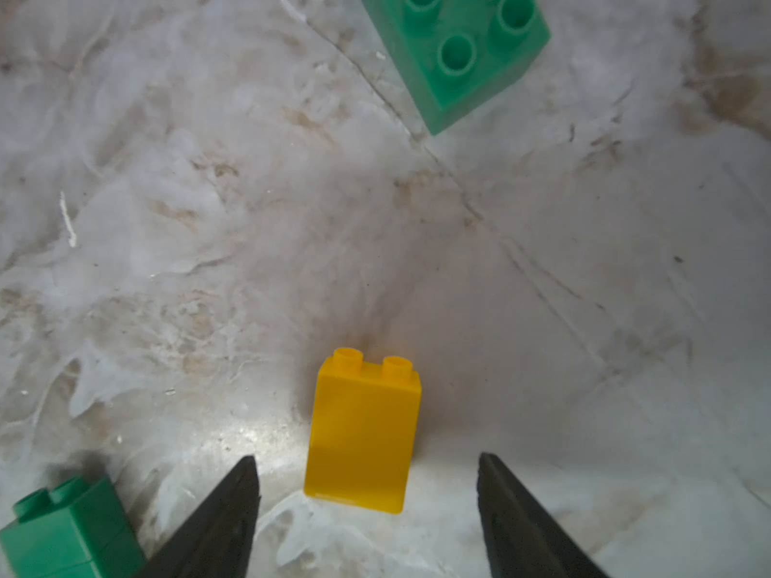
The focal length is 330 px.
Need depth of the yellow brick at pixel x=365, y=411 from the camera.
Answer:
~3.9 inches
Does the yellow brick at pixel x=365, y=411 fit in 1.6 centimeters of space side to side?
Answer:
no
